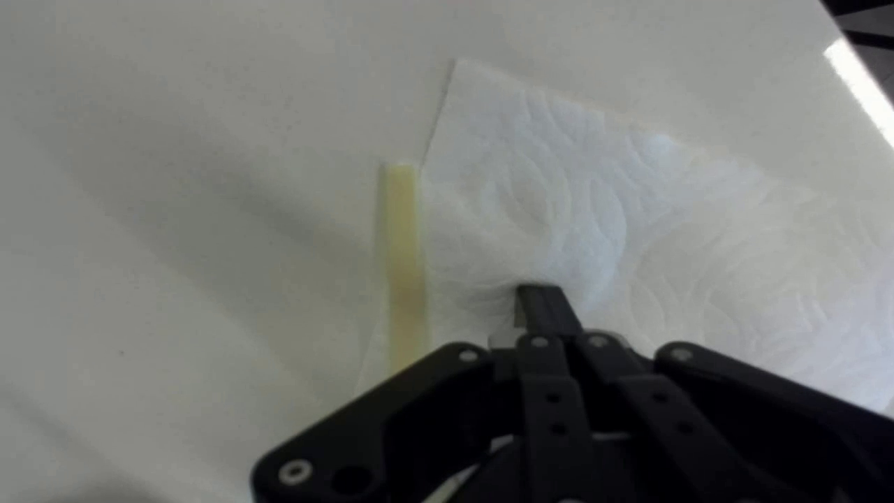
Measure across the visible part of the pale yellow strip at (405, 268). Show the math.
Actual span ≈ 1.2 cm
Endpoints: (386, 269), (423, 268)
Span in pixels = sqrt((423 - 386)^2 + (269 - 268)^2) = 37 px
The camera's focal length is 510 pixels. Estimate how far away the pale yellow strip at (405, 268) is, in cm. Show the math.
Depth = focal length * actual span / span in pixels = 510 * 1.2 / 37 = 16.5 cm
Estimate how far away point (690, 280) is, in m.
0.17
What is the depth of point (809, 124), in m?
0.15
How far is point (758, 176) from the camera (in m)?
0.16
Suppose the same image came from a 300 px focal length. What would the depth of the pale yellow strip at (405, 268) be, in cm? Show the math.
Depth = focal length * actual span / span in pixels = 300 * 1.2 / 37 = 9.7 cm
